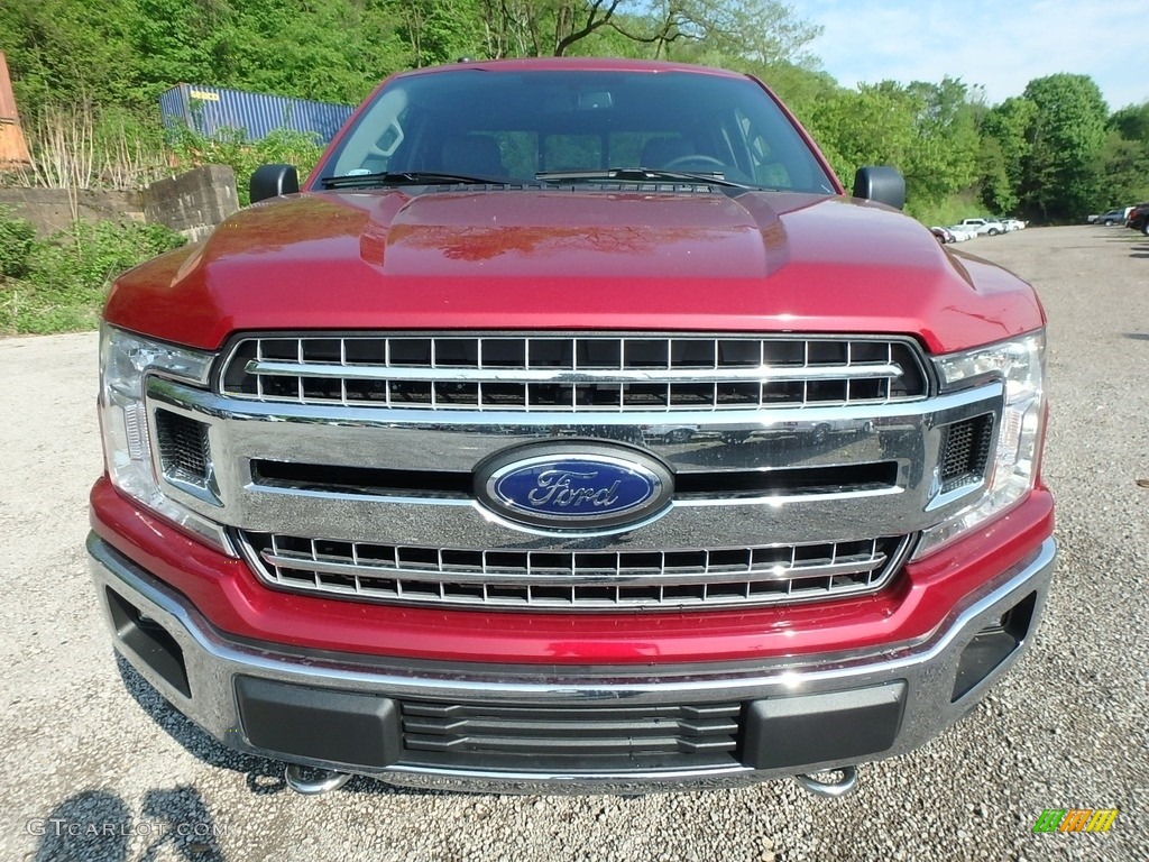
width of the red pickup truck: 1.90 m
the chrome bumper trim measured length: 1.79 m
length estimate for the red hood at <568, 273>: 1.87 m
